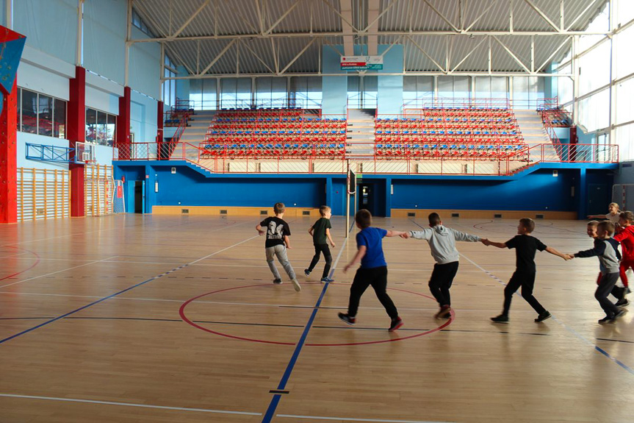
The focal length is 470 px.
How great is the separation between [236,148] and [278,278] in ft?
88.2

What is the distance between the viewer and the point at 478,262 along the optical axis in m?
12.2

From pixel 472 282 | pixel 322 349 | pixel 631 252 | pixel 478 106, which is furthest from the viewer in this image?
pixel 478 106

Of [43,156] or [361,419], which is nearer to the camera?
[361,419]

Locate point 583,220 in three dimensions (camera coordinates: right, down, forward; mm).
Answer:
(16720, 553, 29438)

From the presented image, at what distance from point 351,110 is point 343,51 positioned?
4721 millimetres

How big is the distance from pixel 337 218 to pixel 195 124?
649 inches

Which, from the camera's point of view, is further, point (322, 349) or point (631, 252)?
point (631, 252)

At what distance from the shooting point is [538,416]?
12.1 feet

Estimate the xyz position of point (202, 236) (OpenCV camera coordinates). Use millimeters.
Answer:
(-4295, 936, 17594)

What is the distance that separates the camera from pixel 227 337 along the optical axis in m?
5.67

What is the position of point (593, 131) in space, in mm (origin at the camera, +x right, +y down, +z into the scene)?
(19264, -5570, 32656)

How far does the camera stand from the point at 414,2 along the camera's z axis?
3155 cm

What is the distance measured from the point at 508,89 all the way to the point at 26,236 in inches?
1485

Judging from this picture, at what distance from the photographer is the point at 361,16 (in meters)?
32.7

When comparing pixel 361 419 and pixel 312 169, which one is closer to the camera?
pixel 361 419

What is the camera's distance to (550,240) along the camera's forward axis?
56.9ft

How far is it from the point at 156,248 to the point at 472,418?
11998mm

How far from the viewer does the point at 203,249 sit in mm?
14109

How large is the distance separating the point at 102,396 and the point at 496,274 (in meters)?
8.68

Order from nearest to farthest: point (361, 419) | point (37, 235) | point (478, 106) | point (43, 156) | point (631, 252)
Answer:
point (361, 419)
point (631, 252)
point (37, 235)
point (43, 156)
point (478, 106)

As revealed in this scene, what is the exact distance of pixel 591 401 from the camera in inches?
155

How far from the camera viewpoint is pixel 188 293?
803cm
